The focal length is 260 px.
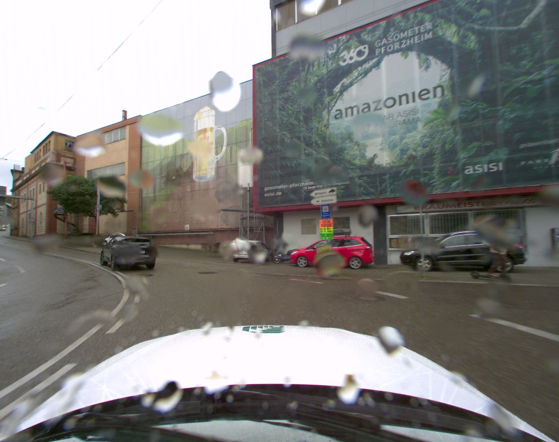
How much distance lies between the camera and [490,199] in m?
13.1

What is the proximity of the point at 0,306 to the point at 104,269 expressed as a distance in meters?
6.43

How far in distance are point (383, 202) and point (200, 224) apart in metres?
20.9

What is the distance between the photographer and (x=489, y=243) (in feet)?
30.3

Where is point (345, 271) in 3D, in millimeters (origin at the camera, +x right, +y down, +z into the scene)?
(2894, 2275, 11764)

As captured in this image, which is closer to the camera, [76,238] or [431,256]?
[431,256]

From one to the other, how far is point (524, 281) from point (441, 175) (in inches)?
234

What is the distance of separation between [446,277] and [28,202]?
200ft

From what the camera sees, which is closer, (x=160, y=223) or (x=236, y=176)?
(x=236, y=176)

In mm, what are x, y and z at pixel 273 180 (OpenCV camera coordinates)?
(-491, -2516, 16433)

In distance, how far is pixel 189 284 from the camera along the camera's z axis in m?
7.49

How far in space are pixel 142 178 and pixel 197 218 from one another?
11084mm

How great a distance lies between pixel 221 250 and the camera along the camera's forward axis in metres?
27.4

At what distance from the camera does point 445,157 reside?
13078mm

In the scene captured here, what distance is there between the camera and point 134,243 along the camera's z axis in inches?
418

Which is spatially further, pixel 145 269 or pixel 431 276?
pixel 145 269

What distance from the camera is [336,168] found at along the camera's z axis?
49.2ft

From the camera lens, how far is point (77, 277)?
8.68 m

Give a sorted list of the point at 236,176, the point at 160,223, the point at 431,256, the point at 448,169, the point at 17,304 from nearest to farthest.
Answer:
the point at 17,304
the point at 431,256
the point at 448,169
the point at 236,176
the point at 160,223

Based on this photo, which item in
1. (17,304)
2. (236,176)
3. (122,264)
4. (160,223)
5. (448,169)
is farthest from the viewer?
(160,223)

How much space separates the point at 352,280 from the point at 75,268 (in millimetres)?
12428

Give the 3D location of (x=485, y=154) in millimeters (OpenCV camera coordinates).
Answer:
(9270, -2973, 12504)

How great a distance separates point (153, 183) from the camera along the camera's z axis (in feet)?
106
